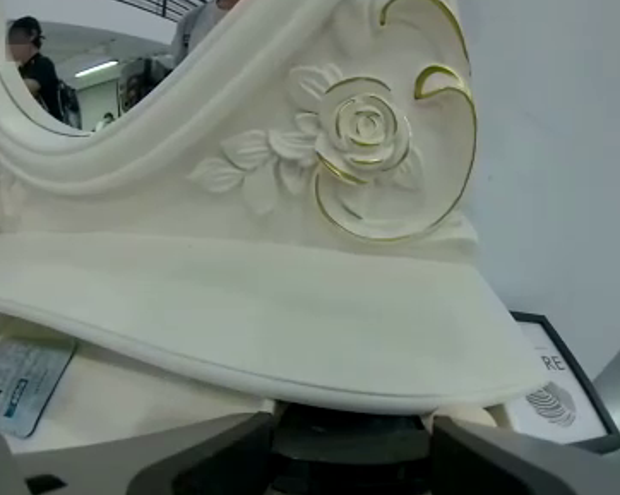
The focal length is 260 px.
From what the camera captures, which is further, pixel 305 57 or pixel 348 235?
pixel 348 235

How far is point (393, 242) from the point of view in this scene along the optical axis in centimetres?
20.4

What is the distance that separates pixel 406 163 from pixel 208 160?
5.90 inches

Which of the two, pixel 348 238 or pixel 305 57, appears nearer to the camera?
pixel 305 57

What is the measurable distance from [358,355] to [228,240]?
0.16 metres

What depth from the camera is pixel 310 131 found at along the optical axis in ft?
0.59

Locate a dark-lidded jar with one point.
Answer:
(351,451)

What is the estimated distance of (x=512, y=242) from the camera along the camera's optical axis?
0.811ft

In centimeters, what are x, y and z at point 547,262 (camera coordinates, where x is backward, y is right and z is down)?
(-24.6, 29.8, 0.8)

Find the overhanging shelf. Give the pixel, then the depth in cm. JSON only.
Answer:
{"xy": [237, 312], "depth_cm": 15.2}

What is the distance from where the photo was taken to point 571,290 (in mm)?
248

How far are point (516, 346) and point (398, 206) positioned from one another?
133mm

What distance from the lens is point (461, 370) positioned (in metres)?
0.11

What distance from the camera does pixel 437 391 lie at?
102 mm

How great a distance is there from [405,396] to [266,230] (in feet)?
0.55

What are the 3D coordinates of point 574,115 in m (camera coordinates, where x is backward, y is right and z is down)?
(-0.177, 0.264, -0.155)

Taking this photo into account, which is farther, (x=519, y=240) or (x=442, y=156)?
(x=519, y=240)

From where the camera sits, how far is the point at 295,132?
0.605 ft

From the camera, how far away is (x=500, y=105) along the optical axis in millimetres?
196
